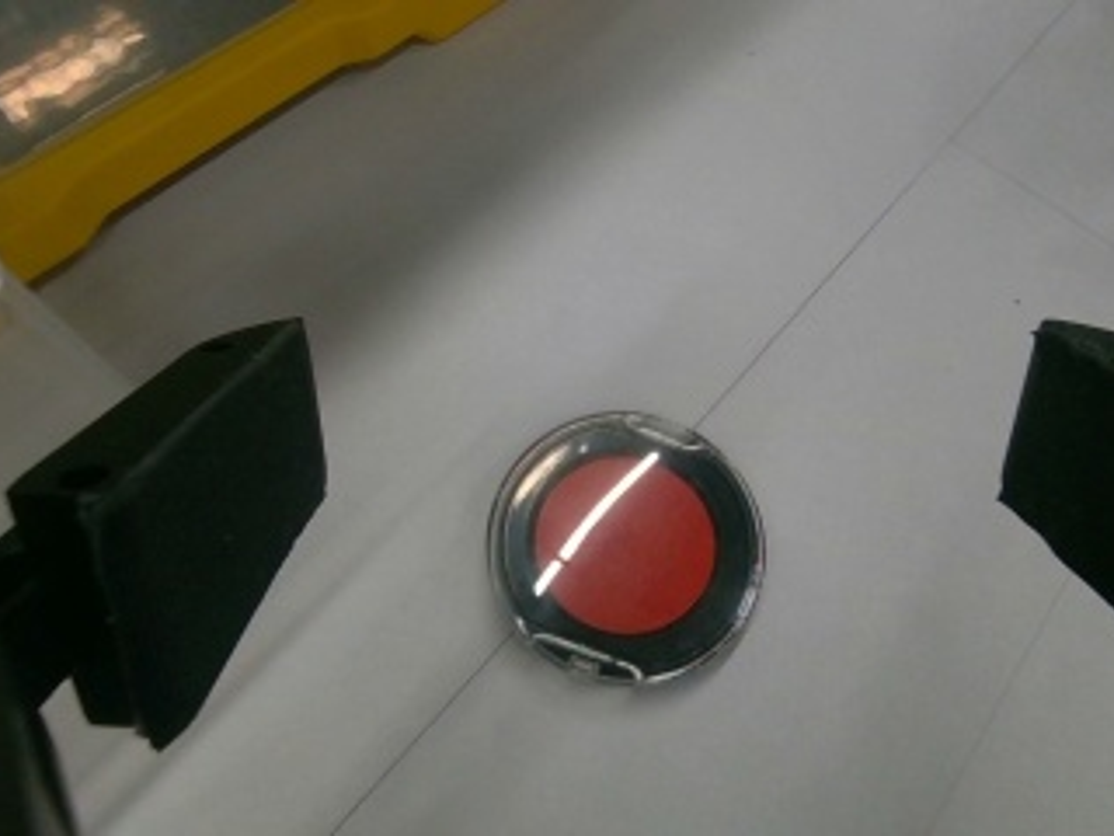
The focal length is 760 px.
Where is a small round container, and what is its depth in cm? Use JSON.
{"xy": [624, 527], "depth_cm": 17.0}
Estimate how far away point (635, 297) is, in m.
0.20
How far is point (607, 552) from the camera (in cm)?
16.8
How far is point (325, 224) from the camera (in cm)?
20.5
